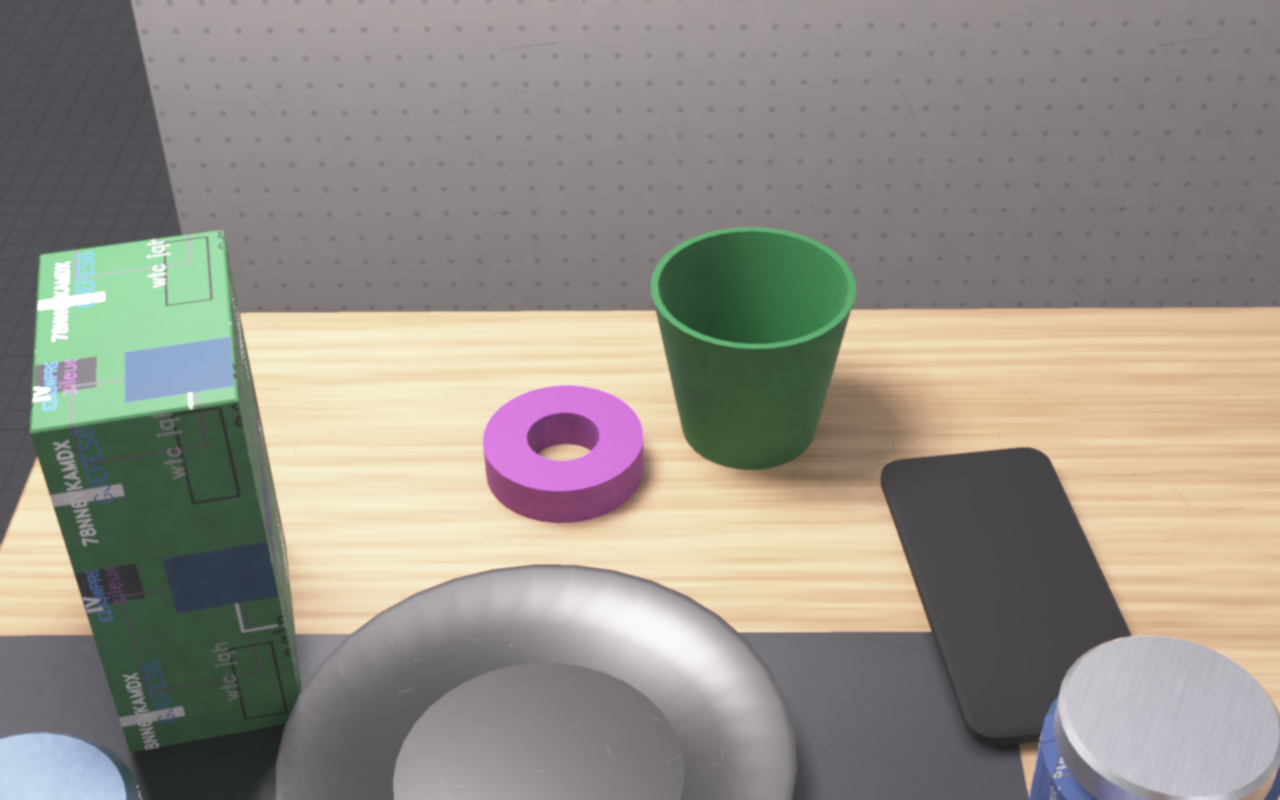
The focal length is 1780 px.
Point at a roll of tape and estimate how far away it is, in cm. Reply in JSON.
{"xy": [563, 480], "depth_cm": 75.6}
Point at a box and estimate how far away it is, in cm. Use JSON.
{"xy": [165, 486], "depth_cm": 59.3}
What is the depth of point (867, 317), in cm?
87.1
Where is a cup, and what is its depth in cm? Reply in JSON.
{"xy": [751, 305], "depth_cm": 81.0}
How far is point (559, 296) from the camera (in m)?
1.11
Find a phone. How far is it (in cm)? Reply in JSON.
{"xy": [1000, 581], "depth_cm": 72.0}
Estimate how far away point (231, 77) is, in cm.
101.1
